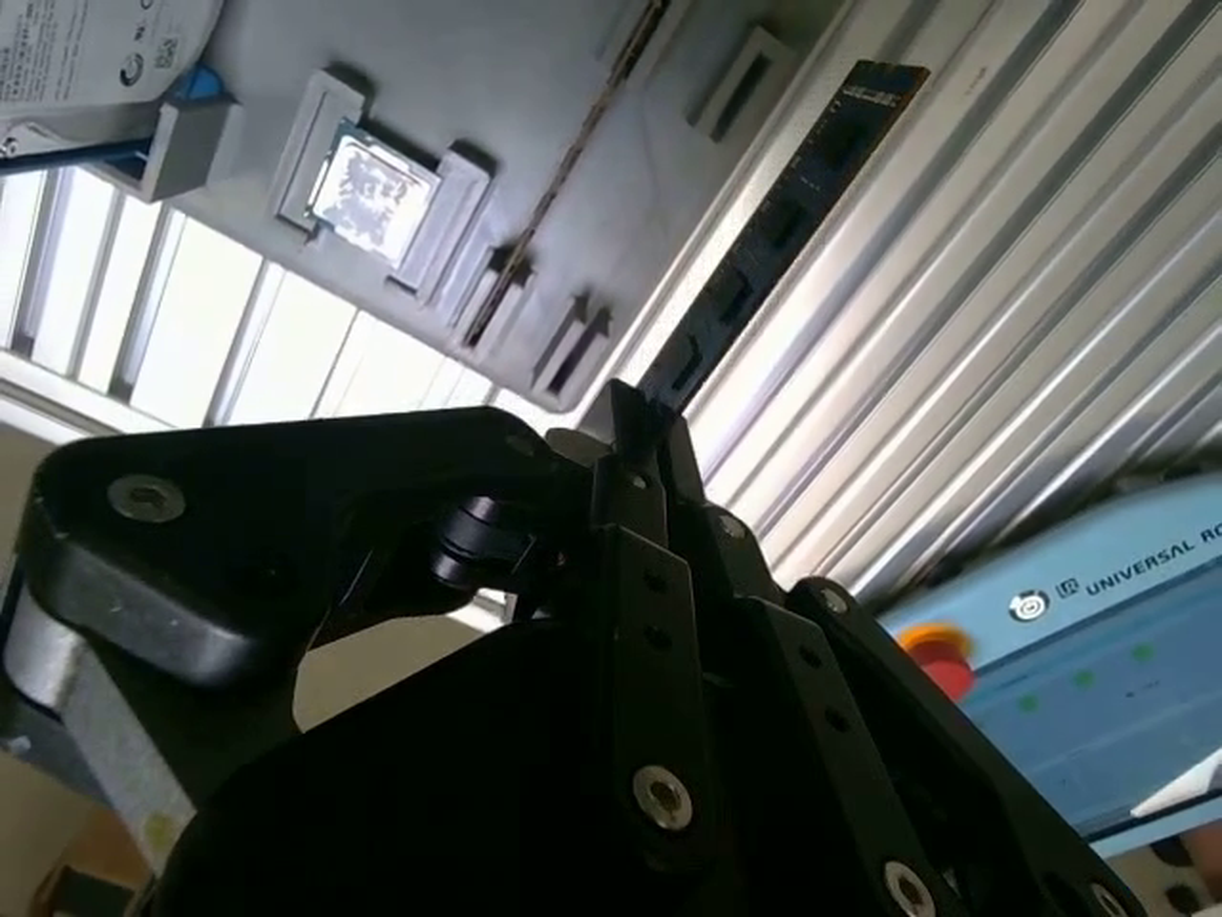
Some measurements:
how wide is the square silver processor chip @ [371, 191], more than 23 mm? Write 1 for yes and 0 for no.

1

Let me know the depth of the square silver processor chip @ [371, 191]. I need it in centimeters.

About 26.1 cm

